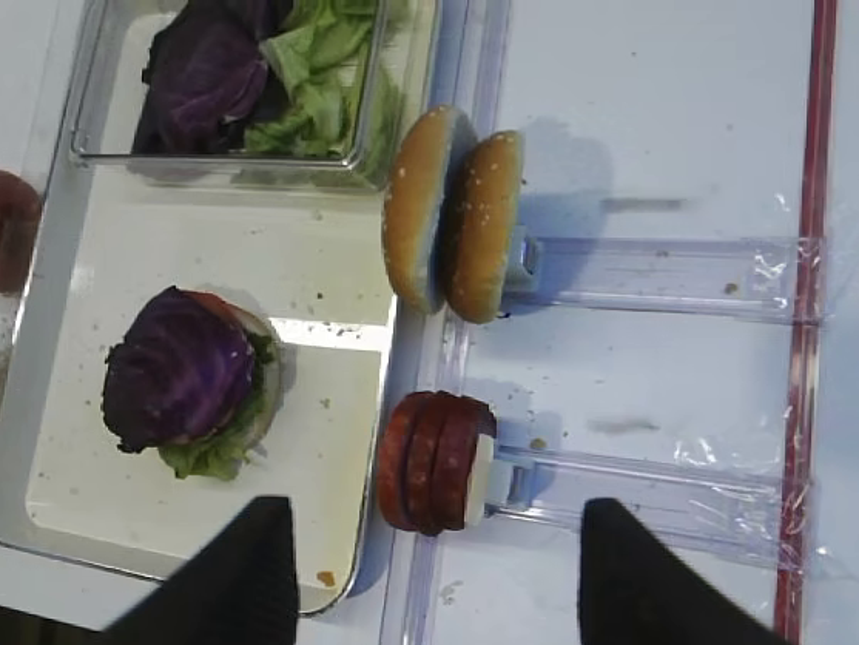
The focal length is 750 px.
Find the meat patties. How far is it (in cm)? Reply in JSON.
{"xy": [431, 463], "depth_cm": 32.9}
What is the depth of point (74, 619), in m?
0.448
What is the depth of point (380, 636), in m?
0.385
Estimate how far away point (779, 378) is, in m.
0.344
